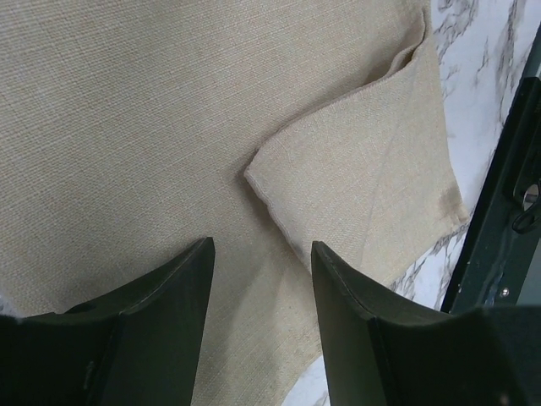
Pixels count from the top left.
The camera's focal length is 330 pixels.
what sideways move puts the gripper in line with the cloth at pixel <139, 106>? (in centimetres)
left 4.5 centimetres

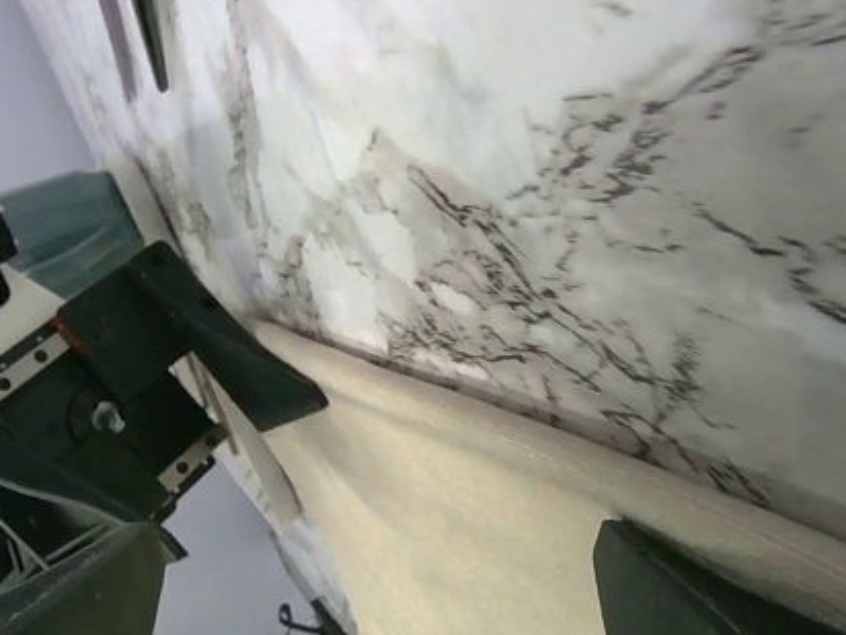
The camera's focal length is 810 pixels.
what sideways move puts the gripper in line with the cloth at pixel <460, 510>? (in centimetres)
right 2.1 centimetres

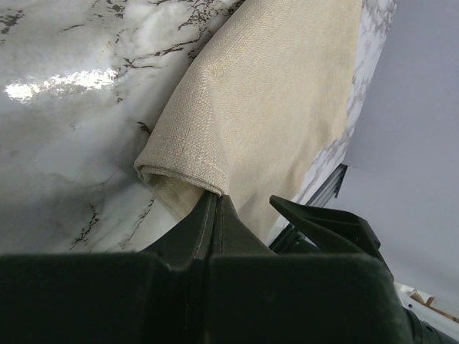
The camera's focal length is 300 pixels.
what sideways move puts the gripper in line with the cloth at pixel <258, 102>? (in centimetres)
right 2.4 centimetres

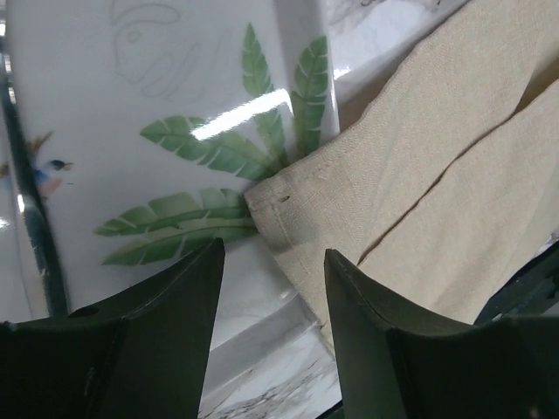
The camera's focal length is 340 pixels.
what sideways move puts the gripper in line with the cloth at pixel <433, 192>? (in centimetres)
right 10.7 centimetres

